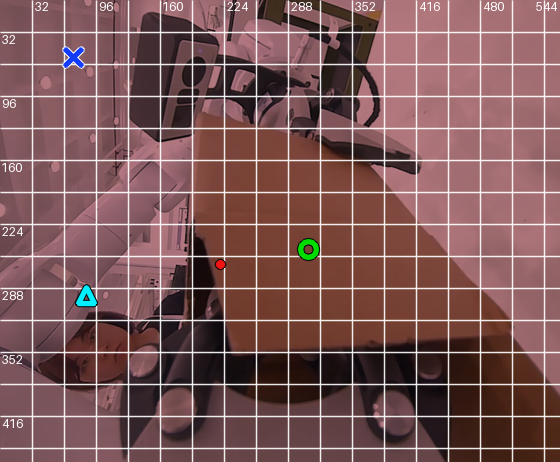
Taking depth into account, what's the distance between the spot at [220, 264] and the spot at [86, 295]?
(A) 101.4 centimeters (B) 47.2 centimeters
B

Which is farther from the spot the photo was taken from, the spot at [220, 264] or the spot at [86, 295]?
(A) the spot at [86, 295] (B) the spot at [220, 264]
A

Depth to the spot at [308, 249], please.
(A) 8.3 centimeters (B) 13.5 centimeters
A

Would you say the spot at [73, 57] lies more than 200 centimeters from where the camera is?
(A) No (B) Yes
B

